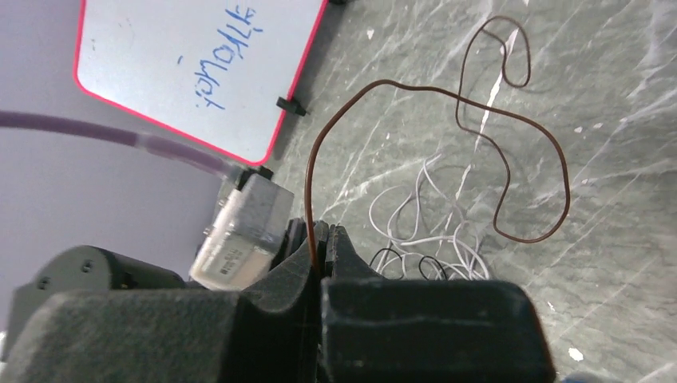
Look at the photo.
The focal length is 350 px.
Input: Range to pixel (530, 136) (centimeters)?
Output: Approximately 25.5 cm.
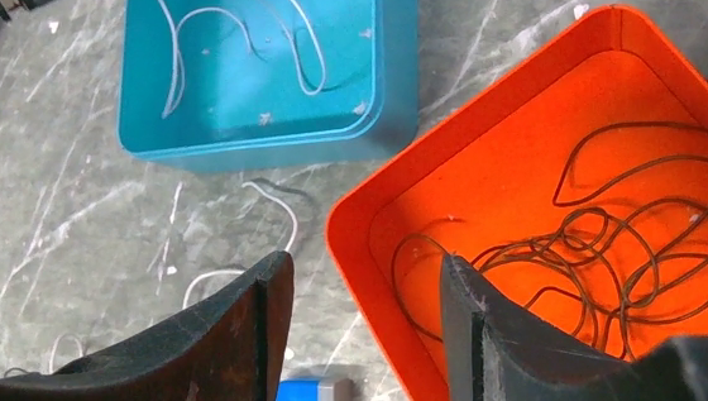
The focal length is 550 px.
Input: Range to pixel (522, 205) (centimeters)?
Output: Approximately 29.3 cm.
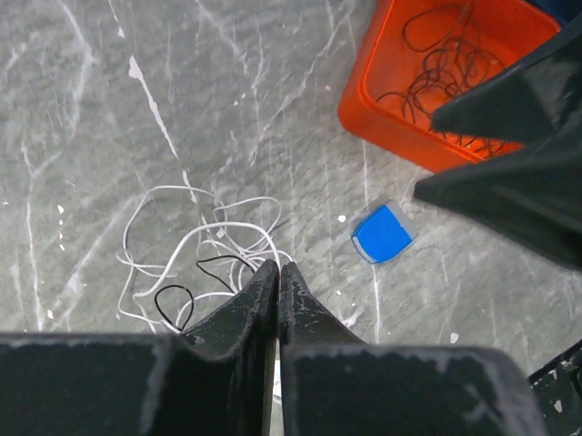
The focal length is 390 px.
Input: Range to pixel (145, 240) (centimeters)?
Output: Approximately 32.7 cm.
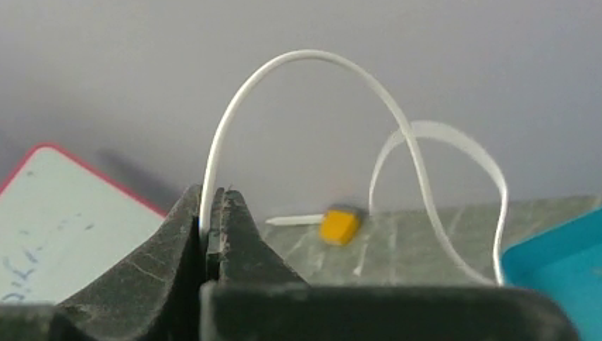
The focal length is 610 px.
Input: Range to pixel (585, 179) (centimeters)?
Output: Approximately 71.1 cm.
